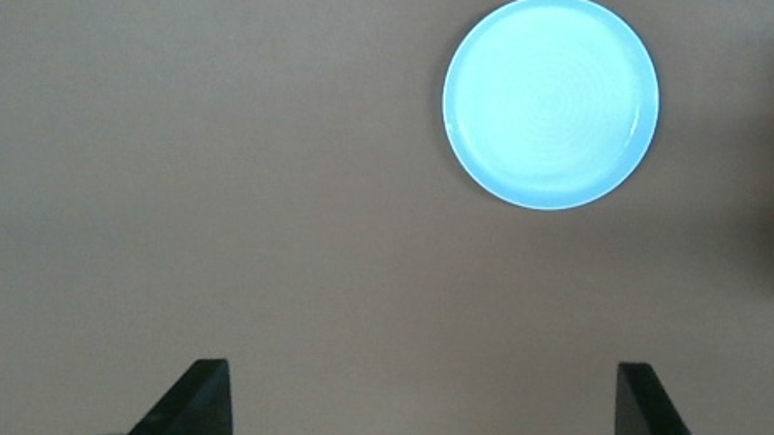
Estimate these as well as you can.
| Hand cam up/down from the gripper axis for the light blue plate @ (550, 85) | Up. |
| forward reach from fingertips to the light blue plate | 42.1 cm. |
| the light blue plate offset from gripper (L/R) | Right 8.6 cm. |
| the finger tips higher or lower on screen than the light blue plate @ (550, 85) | Lower. |
